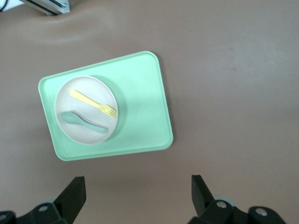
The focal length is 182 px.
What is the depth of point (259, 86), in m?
0.430
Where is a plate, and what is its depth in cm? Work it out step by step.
Pixel: (77, 133)
Endpoints: (86, 76), (86, 144)
Size in pixels = 144 - 76 = 68 px
True size ≈ 19.7 cm
Distance from the camera = focal length · true size / size in pixels = 182 · 19.7 / 68 = 52.7 cm
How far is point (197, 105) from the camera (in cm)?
46.7
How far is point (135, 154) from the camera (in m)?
0.524
